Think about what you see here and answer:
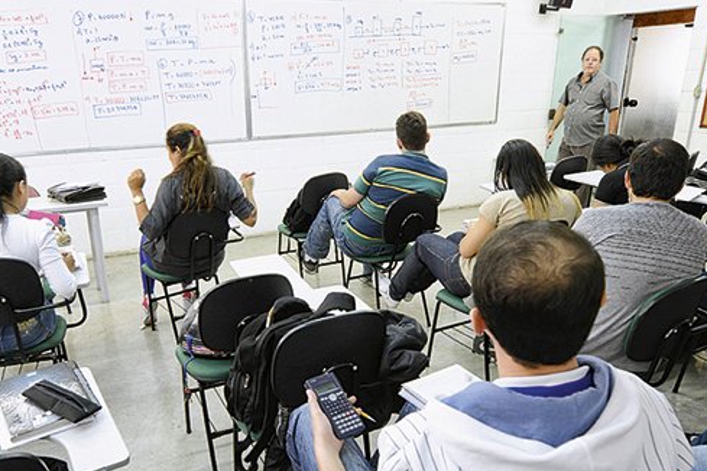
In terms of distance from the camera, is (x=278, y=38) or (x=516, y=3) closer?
(x=278, y=38)

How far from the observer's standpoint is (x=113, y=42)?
467cm

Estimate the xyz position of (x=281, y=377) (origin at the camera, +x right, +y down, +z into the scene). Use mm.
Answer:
(-216, 418, 1623)

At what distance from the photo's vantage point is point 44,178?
15.1 feet

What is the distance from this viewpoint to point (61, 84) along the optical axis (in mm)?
4535

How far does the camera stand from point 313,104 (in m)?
5.69

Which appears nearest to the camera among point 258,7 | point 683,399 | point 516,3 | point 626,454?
point 626,454

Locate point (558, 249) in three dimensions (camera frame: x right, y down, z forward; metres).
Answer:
(0.33, 0.03, 1.00)

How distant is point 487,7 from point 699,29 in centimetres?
206

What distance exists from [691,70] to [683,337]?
500 cm

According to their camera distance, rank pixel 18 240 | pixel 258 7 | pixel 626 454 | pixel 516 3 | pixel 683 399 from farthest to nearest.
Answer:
pixel 516 3 > pixel 258 7 > pixel 683 399 > pixel 18 240 > pixel 626 454

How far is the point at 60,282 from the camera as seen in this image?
2.41 metres

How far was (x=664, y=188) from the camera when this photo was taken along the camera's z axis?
234 cm

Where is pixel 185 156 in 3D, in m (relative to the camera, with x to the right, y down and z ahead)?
(-0.92, -0.40, 3.11)

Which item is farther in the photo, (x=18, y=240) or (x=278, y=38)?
(x=278, y=38)

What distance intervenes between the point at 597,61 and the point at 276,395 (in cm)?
583

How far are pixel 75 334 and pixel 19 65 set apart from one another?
7.23 ft

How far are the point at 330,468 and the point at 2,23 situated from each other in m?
4.49

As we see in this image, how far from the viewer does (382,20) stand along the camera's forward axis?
584 centimetres

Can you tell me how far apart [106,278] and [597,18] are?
610cm

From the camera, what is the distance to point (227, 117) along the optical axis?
17.3ft

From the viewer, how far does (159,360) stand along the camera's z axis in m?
3.21

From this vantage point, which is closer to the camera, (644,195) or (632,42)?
(644,195)
